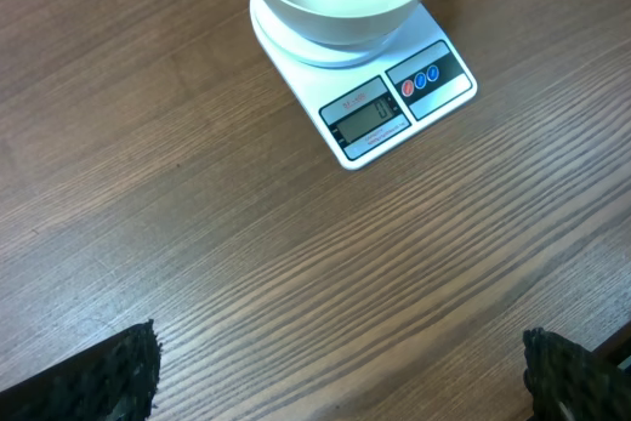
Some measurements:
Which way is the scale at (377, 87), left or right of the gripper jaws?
right

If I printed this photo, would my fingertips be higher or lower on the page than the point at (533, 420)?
higher

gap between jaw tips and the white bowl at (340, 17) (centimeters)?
24.4 cm

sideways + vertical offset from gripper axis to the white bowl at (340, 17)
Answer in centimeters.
left: 0.7 cm, then up: 7.1 cm

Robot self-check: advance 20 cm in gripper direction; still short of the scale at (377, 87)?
yes

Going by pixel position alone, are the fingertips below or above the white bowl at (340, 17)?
below

